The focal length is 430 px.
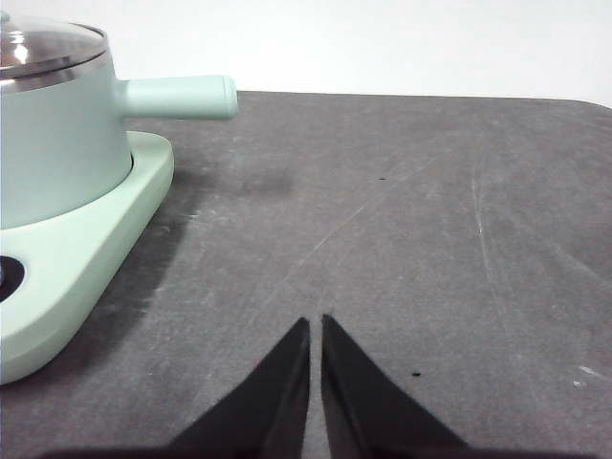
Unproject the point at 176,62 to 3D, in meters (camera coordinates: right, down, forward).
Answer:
(-0.213, -0.257, 0.672)

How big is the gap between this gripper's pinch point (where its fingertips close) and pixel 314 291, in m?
0.183

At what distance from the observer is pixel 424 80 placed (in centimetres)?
67.0

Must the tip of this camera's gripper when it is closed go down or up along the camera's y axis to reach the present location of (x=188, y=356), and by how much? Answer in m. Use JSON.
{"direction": "down", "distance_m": 0.046}

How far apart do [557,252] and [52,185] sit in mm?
368

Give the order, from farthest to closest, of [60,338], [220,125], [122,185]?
[220,125]
[122,185]
[60,338]

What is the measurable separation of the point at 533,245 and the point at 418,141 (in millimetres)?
224

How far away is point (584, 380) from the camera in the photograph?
0.814 ft

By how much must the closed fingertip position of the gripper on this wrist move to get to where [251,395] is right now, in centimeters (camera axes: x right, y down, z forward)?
(-1.3, 0.2, -4.2)

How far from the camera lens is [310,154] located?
49.7 cm

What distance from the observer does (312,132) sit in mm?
551

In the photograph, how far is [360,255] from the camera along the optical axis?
34.0 cm

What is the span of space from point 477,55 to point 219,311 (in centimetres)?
56.7

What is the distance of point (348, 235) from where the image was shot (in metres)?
0.363

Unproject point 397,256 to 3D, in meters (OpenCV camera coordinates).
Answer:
(0.066, 0.023, 0.340)

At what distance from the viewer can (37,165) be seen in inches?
10.04

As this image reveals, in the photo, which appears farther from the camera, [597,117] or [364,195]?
[597,117]

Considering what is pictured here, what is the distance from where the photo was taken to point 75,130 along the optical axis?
26.4 centimetres

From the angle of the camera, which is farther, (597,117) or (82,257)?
(597,117)

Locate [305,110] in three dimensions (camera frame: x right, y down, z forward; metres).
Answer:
(-0.012, -0.170, 0.621)

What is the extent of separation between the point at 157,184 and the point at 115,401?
0.164 meters

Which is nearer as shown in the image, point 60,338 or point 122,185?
point 60,338

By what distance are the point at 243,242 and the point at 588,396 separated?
252 millimetres

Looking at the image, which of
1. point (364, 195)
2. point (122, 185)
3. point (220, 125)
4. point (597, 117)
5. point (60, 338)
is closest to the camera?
point (60, 338)

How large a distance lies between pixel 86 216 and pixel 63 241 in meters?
0.027

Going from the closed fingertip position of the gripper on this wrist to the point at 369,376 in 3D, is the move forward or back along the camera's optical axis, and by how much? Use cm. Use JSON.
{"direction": "back", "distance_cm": 3.6}

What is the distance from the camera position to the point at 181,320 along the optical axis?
0.278 meters
